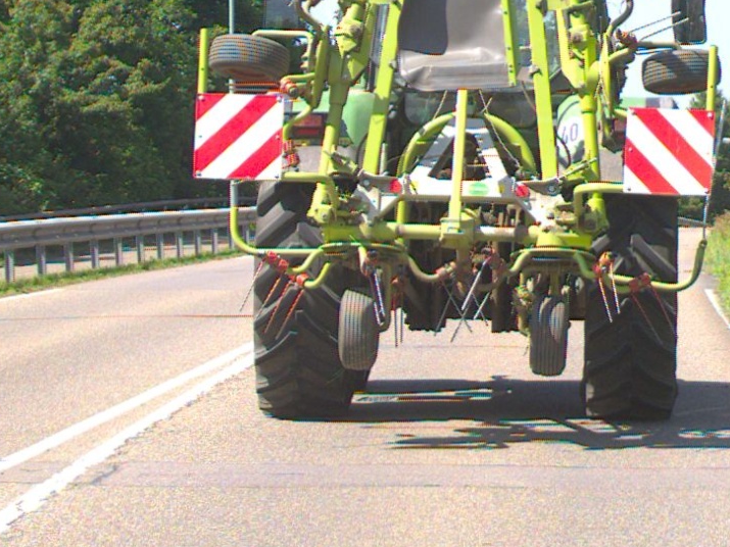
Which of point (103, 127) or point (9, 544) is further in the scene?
point (103, 127)

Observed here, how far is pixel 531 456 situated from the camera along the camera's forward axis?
54.7ft

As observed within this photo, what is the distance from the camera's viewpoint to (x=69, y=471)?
15.7m

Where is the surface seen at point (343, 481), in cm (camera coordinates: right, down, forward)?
(-9, 91, 1546)

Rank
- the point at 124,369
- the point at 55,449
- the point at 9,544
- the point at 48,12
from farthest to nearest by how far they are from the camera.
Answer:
the point at 48,12 → the point at 124,369 → the point at 55,449 → the point at 9,544

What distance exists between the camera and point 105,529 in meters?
13.6

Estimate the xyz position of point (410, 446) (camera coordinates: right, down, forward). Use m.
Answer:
(0.23, 0.85, 17.27)

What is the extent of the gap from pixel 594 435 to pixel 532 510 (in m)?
3.88

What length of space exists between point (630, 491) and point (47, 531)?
9.20 ft

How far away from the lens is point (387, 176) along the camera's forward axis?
55.8 ft

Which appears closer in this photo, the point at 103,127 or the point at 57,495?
the point at 57,495

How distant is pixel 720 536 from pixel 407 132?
216 inches

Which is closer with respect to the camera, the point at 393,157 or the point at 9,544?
the point at 9,544

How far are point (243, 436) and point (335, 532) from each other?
4.46 m

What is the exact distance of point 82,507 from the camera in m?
14.4

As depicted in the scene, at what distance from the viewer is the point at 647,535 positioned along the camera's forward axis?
13369 millimetres

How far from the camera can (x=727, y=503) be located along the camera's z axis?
47.7 ft

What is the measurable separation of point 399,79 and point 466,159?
56.3 inches

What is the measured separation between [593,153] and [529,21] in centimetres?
204

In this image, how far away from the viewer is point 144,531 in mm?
13593

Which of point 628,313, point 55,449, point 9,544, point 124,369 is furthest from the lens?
point 124,369

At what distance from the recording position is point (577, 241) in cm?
1686

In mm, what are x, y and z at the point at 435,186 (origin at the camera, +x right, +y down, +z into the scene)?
(341, -420, 17033)
